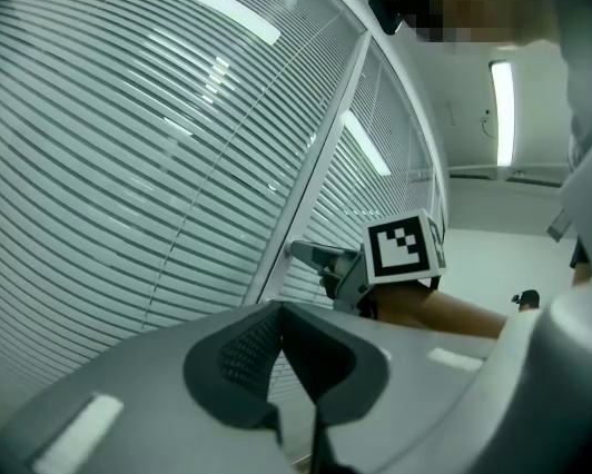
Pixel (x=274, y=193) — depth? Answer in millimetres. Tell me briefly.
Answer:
306 mm or so.
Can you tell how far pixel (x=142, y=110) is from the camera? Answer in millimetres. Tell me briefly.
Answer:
Maybe 144 mm.
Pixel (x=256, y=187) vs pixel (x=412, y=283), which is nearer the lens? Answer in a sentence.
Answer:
It's pixel (x=412, y=283).
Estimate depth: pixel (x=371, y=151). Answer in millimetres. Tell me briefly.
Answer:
515 mm, roughly.
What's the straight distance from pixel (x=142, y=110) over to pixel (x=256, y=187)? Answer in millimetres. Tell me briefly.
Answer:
Best guess: 221 mm.
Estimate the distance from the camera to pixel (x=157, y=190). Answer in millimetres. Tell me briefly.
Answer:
184 mm from the camera.
